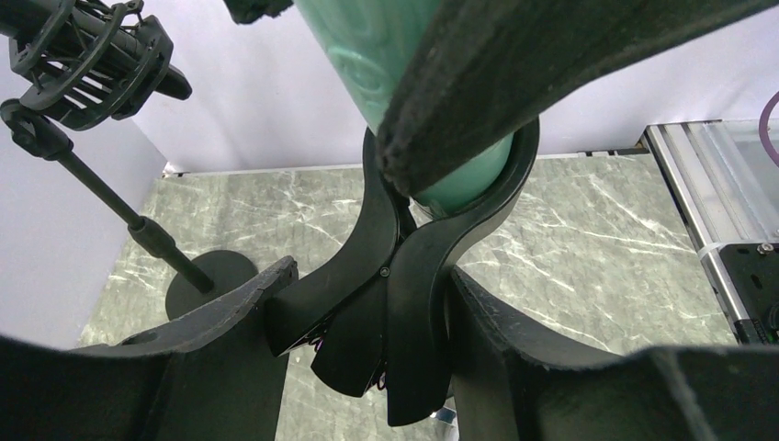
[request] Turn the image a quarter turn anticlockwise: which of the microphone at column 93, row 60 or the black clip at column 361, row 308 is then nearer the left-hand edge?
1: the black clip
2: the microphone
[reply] 2
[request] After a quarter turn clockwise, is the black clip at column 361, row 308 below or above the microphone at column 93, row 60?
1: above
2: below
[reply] 2
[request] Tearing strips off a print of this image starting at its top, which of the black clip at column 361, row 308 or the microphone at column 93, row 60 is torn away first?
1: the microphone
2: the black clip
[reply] 1
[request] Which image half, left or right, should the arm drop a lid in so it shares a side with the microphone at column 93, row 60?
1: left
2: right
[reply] 1
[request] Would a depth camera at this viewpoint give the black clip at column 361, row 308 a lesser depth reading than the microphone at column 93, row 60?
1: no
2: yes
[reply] 2
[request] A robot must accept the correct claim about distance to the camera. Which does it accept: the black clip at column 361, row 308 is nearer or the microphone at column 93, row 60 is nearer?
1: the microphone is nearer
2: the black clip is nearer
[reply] 2
